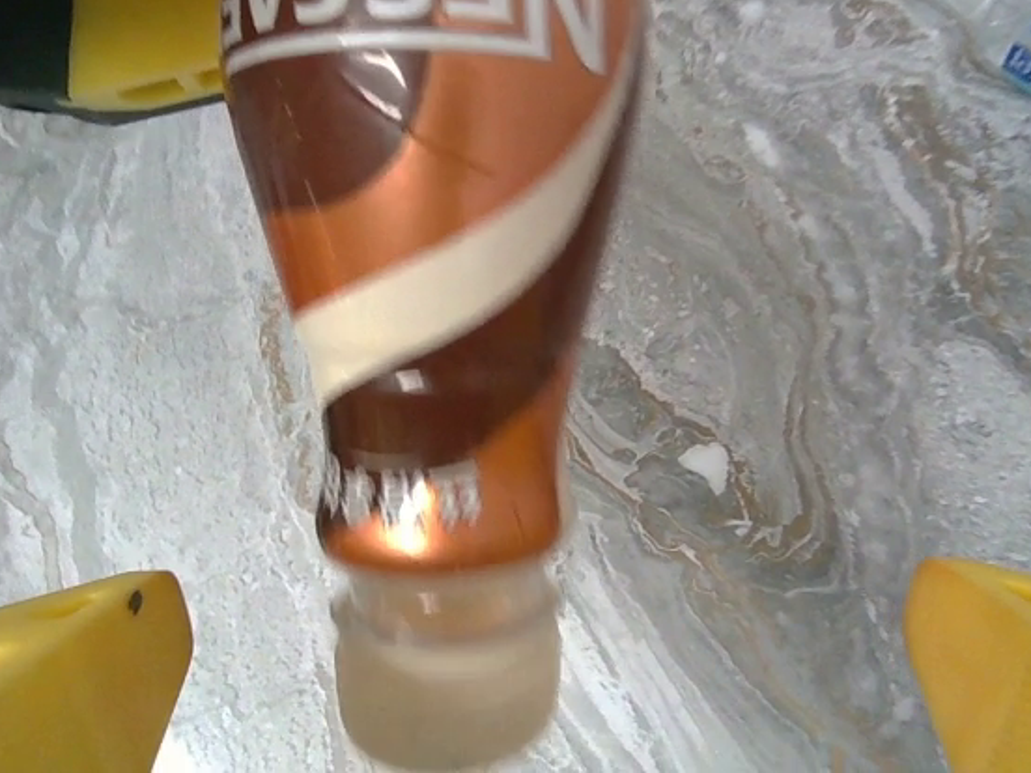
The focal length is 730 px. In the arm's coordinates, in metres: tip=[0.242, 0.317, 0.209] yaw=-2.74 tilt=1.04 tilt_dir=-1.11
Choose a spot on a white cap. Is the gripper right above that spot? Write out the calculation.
White cap: pixel (451, 706)
Where the gripper would land: (546, 601)
Gap right in the image ≈ -0.014 m
Gap up in the image ≈ -0.012 m
Image right, in the arm's axes = (cos(yaw), sin(yaw)) = (cos(-2.74), sin(-2.74)) = (-0.920, -0.391)
Image up, in the arm's axes = (-sin(yaw), cos(yaw)) = (0.391, -0.920)
Move = gap right × image right + gap up × image up = -0.014 × (-0.920, -0.391) + (-0.012) × (0.391, -0.920) = (0.008, 0.017) m
Target = tip + move = (0.242, 0.317) + (0.008, 0.017) = (0.250, 0.334) m
Distance to move = √(0.008² + 0.017²) = 0.019 m
Lined up (within 0.02 m)? 0.019 < 0.02, so yes
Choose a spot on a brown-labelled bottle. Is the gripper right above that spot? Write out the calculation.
Brown-labelled bottle: pixel (434, 34)
Where the gripper would land: (546, 601)
Gap right in the image ≈ -0.006 m
Gap up in the image ≈ 0.044 m
Image right, in the arm's axes = (cos(yaw), sin(yaw)) = (cos(-2.74), sin(-2.74)) = (-0.920, -0.391)
Image up, in the arm's axes = (-sin(yaw), cos(yaw)) = (0.391, -0.920)
Move = gap right × image right + gap up × image up = -0.006 × (-0.920, -0.391) + 0.044 × (0.391, -0.920) = (0.023, -0.038) m
Target = tip + move = (0.242, 0.317) + (0.023, -0.038) = (0.265, 0.279) m
Distance to move = √(0.023² + (-0.038)²) = 0.044 m
Lined up (within 0.02 m)? 0.044 ≥ 0.02, so no
